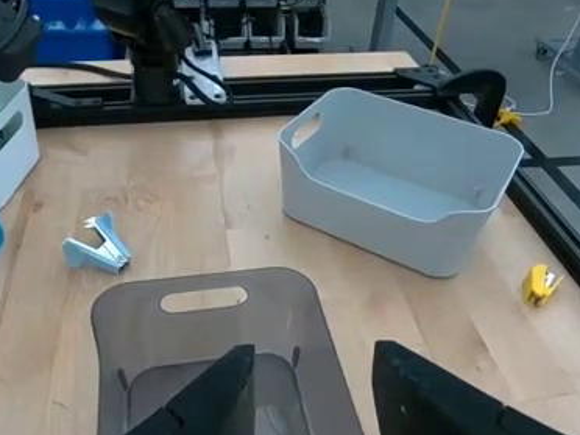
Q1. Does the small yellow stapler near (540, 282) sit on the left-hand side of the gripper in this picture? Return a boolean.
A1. false

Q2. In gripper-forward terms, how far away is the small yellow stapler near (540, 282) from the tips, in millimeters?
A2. 298 millimeters from the fingertips.

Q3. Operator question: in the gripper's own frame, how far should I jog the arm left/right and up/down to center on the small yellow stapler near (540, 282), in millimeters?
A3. It's 222 millimeters to the right and 98 millimeters down in the gripper's frame.

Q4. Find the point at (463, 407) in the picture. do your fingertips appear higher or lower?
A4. In the picture, the fingertips appear higher than the point at (463, 407).

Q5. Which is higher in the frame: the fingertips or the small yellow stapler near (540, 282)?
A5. The small yellow stapler near (540, 282) is higher in the frame.

